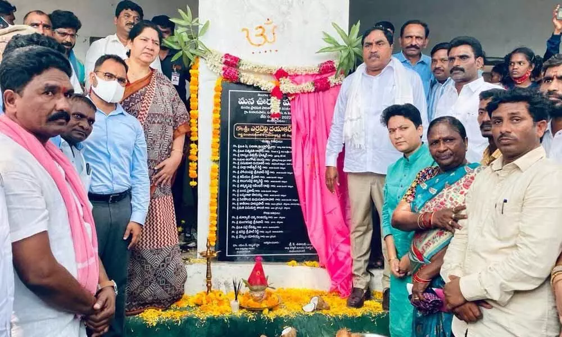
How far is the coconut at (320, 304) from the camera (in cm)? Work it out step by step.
Edges: (310, 299), (329, 308)
True size ≈ 17.8 cm
Apparent size = sqrt((329 - 310)^2 + (308 - 299)^2) = 21 px
Focal length ≈ 480 px
Depth = focal length * true size / apparent size = 480 * 17.8 / 21 = 406.9 cm
